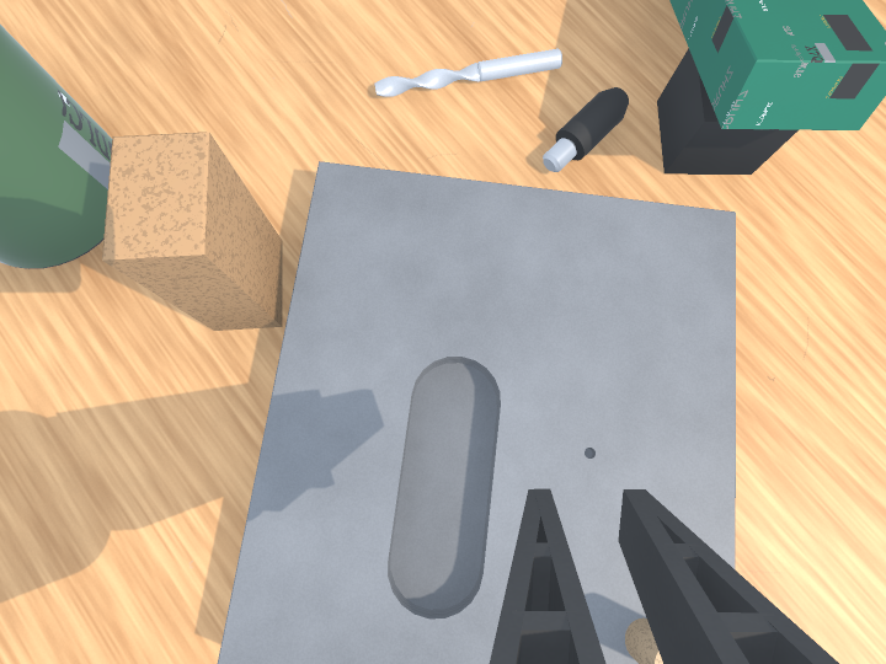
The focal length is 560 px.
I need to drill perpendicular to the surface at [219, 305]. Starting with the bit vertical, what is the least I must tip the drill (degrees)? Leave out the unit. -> 90
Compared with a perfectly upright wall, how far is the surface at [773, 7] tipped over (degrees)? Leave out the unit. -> 72
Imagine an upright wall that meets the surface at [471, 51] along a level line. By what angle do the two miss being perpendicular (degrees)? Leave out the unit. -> 0
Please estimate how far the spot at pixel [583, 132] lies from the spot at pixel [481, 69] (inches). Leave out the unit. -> 2.3
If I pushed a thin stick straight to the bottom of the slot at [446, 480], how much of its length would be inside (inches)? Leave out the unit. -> 0.5
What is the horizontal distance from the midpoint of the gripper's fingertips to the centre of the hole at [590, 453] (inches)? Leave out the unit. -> 1.2
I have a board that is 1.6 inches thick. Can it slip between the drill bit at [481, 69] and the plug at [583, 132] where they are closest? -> no
